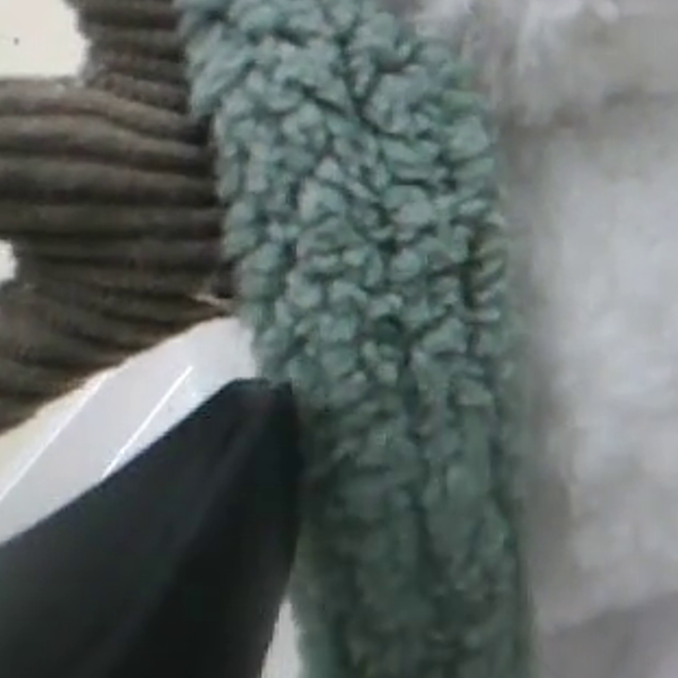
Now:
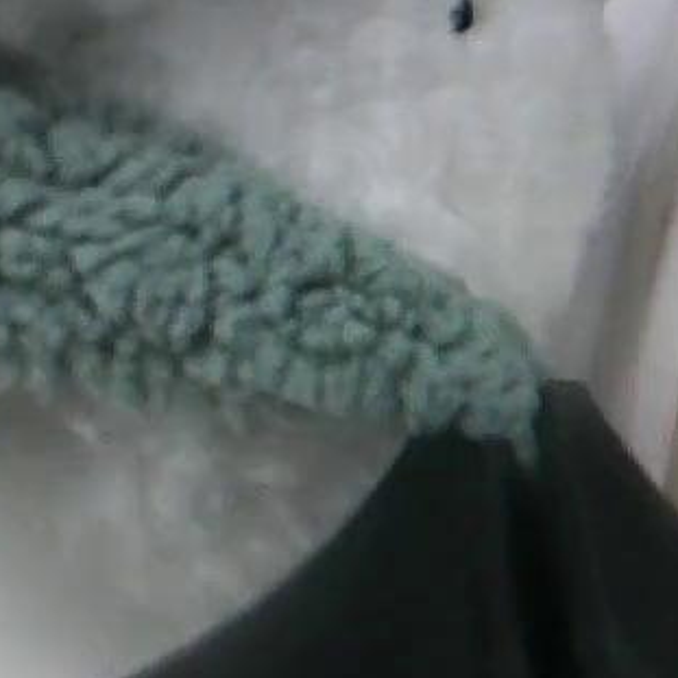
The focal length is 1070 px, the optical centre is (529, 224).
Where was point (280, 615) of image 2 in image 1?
on the gripper
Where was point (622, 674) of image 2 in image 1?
on the gripper
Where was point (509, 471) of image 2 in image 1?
on the gripper
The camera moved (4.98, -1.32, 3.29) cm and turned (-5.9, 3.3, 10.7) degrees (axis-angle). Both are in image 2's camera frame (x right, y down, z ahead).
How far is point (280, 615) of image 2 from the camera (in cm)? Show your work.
In image 1: it moves with the camera, so can't triangulate
Estimated depth ≈ 6.8 cm
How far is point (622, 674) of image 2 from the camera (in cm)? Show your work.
In image 1: it moves with the camera, so can't triangulate
Estimated depth ≈ 6.2 cm
